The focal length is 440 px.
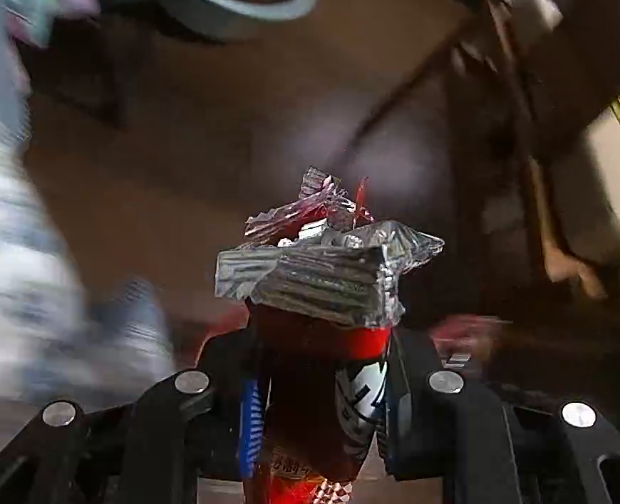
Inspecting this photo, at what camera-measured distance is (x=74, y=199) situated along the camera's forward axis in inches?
24.50

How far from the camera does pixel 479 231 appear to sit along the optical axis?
21.57 inches

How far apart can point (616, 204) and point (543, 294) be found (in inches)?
5.17

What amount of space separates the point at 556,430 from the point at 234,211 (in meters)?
0.708

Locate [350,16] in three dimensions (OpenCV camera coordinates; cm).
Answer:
(11.3, -65.0, 109.4)

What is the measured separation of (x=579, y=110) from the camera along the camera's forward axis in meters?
0.423

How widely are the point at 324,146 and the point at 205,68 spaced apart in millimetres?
295

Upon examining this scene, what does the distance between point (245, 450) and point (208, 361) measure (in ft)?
0.082

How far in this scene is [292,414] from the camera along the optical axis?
96mm

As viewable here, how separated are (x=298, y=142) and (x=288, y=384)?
0.806 metres

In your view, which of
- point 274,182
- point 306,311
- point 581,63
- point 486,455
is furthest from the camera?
point 274,182

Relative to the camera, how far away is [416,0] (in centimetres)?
129.9

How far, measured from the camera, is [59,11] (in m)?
0.414

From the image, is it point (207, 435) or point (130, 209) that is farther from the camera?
point (130, 209)

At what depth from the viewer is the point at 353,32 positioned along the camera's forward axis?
1070 mm

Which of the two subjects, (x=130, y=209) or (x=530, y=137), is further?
(x=130, y=209)

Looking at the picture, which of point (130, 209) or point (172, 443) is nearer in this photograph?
point (172, 443)

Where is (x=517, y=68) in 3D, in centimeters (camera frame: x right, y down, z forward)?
(29.9, -25.4, 53.8)

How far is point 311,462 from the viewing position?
3.91 inches

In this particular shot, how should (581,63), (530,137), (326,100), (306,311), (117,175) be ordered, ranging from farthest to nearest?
1. (326,100)
2. (117,175)
3. (530,137)
4. (581,63)
5. (306,311)

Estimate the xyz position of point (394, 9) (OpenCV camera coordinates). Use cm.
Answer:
(26.6, -75.3, 121.0)

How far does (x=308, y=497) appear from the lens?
0.103 metres

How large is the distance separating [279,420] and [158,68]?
82.6cm
